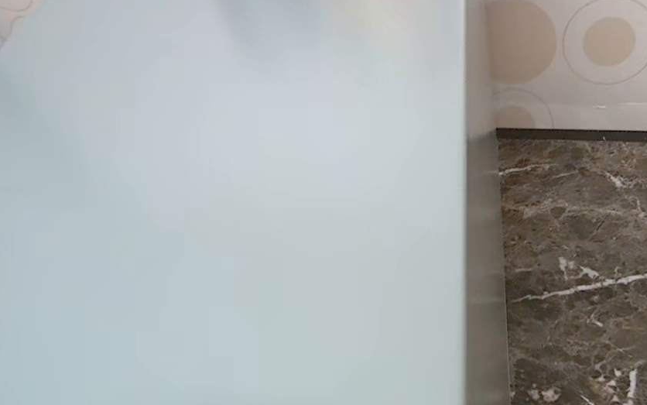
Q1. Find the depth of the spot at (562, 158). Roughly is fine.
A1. 58 cm.

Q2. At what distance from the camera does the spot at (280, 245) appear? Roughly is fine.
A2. 15 cm.

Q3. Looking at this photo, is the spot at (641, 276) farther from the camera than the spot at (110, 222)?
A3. Yes.

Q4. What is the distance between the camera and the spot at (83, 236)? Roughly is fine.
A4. 18 cm.

